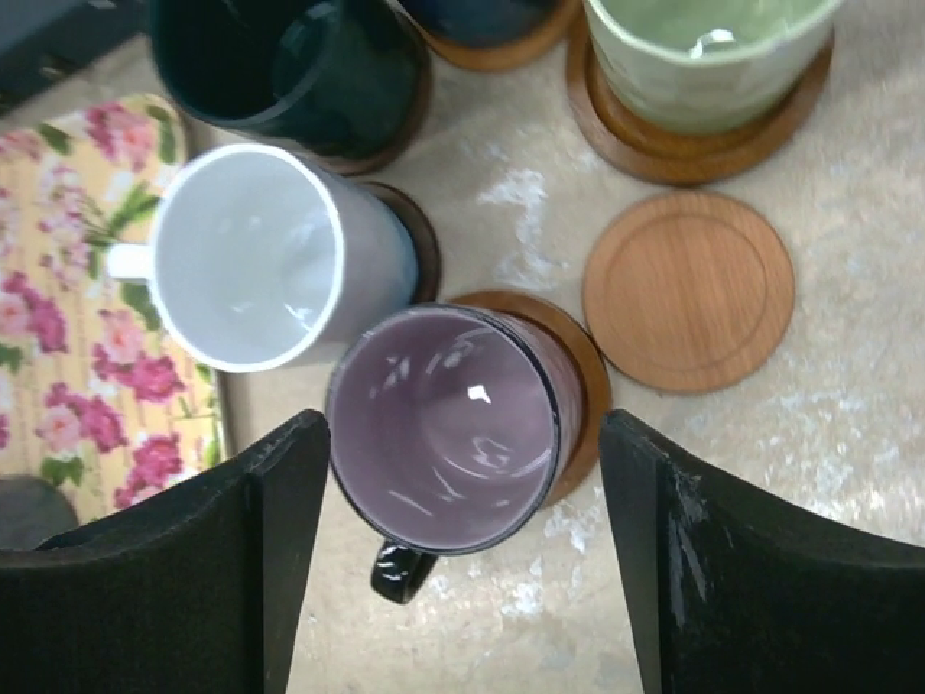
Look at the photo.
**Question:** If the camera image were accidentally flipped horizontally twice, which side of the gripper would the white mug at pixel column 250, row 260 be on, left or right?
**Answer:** Left.

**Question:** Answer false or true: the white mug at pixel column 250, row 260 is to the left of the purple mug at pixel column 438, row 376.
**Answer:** True.

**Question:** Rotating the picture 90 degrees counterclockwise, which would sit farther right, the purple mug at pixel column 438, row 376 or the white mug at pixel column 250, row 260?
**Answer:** The purple mug.

